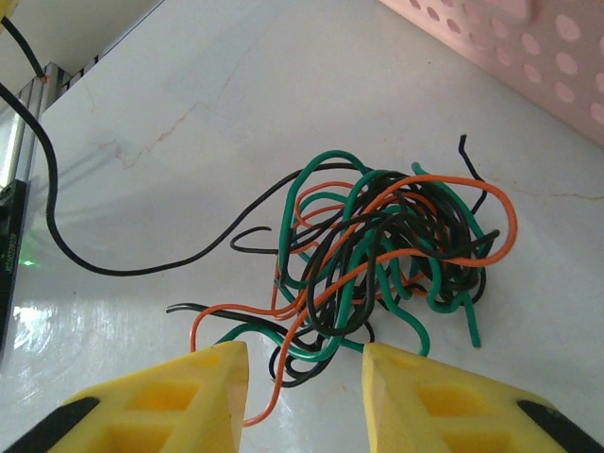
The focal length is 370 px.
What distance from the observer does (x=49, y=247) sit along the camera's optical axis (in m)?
0.33

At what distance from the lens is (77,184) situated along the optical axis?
1.129 feet

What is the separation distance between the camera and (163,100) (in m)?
0.32

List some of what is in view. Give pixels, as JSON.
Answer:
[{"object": "black cable", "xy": [118, 273]}]

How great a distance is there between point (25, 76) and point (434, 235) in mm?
633

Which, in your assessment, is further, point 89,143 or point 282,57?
point 89,143

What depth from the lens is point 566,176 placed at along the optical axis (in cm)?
14.1

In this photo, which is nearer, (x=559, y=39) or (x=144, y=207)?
(x=559, y=39)

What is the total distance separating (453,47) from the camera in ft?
0.60

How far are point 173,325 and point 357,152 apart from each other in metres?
0.14

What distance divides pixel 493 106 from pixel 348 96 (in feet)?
0.26

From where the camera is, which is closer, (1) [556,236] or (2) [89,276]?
(1) [556,236]

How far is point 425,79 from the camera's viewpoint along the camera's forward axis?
0.624 ft

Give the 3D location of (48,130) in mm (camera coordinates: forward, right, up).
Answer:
(433, -296, 113)

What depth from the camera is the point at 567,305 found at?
12.7cm

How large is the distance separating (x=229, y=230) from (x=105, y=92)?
278 mm

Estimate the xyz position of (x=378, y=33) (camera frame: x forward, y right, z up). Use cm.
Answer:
(21.8, 4.7, 11.4)

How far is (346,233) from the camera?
0.398 feet
